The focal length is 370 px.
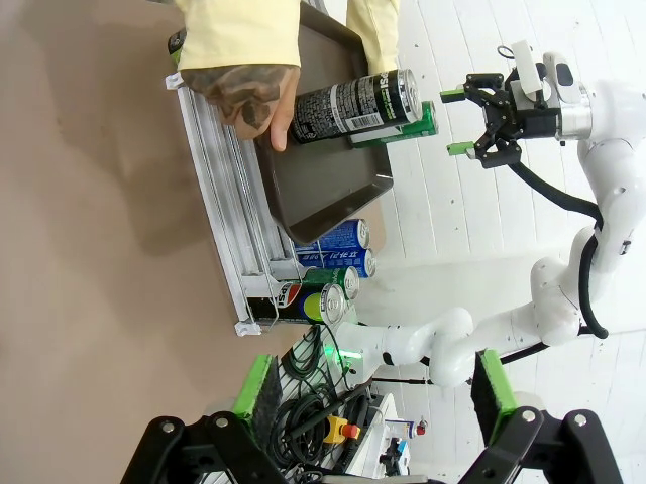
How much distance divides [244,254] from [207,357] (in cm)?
16.1

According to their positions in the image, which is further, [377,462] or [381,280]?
[381,280]

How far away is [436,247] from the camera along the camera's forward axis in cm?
195.5

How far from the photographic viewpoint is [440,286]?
2.000 meters

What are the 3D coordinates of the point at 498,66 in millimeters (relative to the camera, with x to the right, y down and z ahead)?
(880, -898, 1521)

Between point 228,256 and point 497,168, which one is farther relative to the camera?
point 497,168

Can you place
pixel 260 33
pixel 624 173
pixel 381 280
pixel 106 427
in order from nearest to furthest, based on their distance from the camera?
pixel 260 33, pixel 106 427, pixel 624 173, pixel 381 280

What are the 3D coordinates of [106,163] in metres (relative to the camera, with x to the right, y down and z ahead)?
(-0.238, -0.091, 0.350)

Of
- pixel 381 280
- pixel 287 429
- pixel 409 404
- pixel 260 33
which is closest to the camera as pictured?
pixel 260 33

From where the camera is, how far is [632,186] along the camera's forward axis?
0.346 meters

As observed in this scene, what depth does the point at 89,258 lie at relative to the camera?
0.329 metres

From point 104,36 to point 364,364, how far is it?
0.968 metres

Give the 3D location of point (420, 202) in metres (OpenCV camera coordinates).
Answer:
(0.539, -0.240, 1.933)

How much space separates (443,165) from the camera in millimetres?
1816

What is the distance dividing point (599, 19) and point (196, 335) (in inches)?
83.09

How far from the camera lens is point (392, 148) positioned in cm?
191.8

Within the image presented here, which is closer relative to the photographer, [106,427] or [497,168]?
[106,427]

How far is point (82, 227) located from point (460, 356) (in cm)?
84.5

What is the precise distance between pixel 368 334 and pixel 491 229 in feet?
3.725

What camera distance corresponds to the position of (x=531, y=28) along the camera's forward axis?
137.0 centimetres

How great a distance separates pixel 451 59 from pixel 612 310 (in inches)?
64.99

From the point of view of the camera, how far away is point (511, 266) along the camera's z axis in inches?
70.02

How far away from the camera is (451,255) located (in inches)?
75.78
